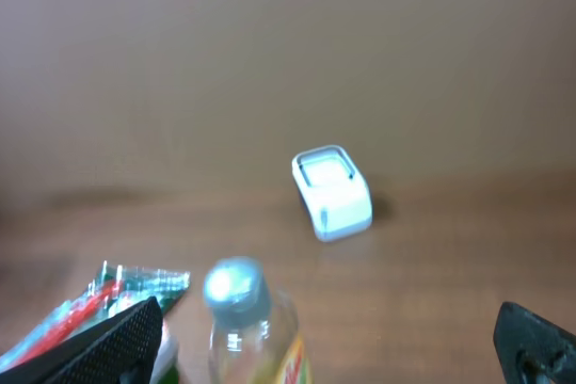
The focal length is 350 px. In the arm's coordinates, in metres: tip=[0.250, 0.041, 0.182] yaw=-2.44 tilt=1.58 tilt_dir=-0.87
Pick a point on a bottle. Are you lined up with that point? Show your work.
Bottle: pixel (257, 353)
Spot straight below the gripper: below the image
Error right in the image ≈ -0.049 m
Error up in the image ≈ 0.057 m
Image right, in the arm's axes = (cos(yaw), sin(yaw)) = (cos(-2.44), sin(-2.44)) = (-0.764, -0.645)
Image up, in the arm's axes = (-sin(yaw), cos(yaw)) = (0.645, -0.764)
Move = error right × image right + error up × image up = -0.049 × (-0.764, -0.645) + 0.057 × (0.645, -0.764) = (0.074, -0.012) m
New position = tip + move = (0.250, 0.041) + (0.074, -0.012) = (0.324, 0.029) m
Length of the move = √(0.074² + (-0.012)²) = 0.075 m
Lined up (within 0.02 m)? 0.075 ≥ 0.02, so no
